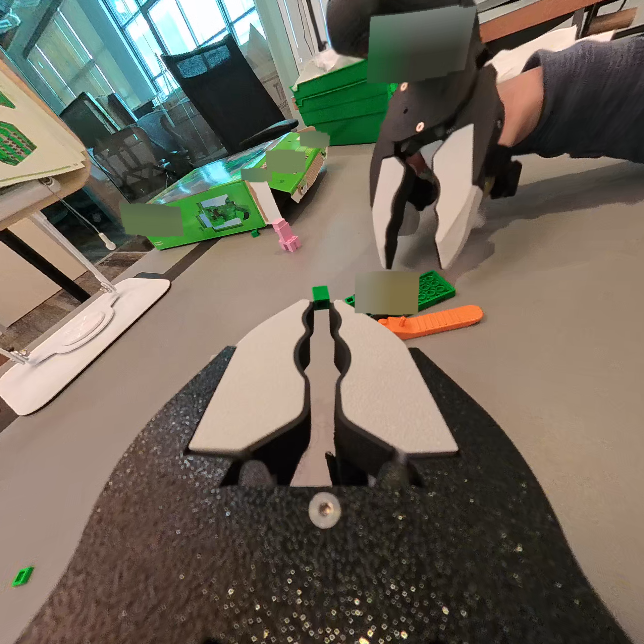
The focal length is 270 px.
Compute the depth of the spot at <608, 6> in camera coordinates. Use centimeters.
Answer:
59.5
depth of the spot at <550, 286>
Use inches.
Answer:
7.5
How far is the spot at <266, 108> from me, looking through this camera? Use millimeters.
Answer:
1278
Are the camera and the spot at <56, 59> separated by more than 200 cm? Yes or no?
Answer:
yes
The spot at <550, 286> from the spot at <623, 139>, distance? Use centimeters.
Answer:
13.1
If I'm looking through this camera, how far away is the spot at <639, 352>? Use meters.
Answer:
0.146
